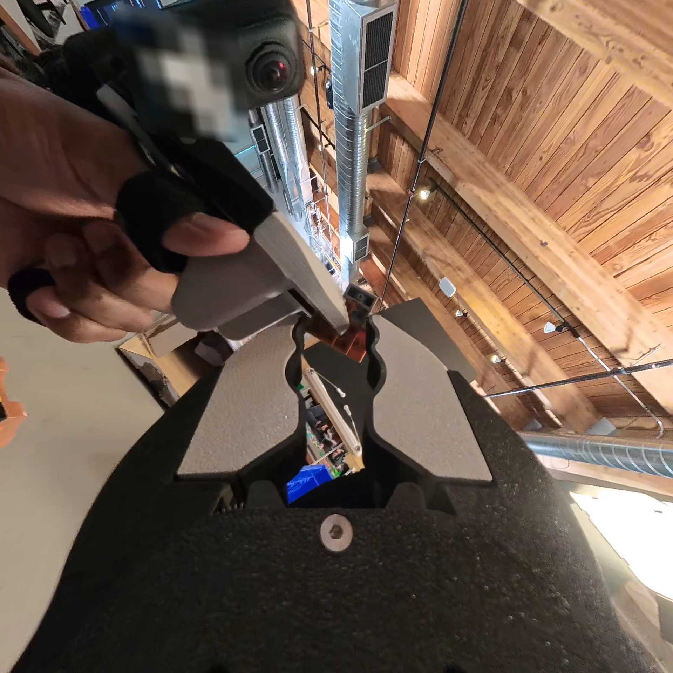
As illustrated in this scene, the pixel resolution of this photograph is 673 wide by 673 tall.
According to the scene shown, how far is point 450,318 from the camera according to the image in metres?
4.836

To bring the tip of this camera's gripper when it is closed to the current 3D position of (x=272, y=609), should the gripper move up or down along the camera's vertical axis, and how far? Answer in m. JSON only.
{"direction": "down", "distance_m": 0.049}

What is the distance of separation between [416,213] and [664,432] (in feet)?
11.641

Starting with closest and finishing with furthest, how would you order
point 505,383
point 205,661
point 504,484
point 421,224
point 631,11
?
point 205,661, point 504,484, point 631,11, point 421,224, point 505,383

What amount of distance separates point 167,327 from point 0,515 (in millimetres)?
257

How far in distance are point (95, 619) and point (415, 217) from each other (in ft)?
14.730

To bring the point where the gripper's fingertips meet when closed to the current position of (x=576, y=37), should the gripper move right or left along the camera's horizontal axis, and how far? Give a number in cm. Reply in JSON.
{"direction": "right", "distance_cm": 126.9}

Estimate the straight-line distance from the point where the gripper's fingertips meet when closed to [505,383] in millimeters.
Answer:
5163

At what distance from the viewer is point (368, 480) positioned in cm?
12.7

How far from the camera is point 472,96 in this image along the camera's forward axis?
99.10 inches

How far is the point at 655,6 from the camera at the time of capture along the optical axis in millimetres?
1364

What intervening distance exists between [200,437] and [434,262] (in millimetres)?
4093

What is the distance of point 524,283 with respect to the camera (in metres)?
3.155

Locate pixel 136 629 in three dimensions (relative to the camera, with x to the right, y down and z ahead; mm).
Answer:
(-28, 41, 39)

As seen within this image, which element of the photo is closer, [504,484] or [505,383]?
[504,484]

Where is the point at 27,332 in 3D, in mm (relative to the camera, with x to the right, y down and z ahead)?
(-239, -3, 218)

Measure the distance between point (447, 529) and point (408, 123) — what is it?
11.920ft

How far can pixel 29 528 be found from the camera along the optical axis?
0.151 meters

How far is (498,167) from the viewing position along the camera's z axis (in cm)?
266.1

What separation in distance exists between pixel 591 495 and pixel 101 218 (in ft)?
2.849

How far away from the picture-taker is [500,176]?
2.648 meters

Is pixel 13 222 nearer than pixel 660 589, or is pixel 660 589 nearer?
pixel 13 222

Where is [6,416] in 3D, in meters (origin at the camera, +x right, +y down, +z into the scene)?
(-0.138, 0.034, 0.118)

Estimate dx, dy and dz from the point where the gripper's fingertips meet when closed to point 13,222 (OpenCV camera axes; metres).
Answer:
(-0.133, -0.038, -0.028)

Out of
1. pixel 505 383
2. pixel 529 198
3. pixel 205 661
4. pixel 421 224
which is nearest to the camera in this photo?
pixel 205 661

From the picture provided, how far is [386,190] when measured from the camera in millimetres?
4157
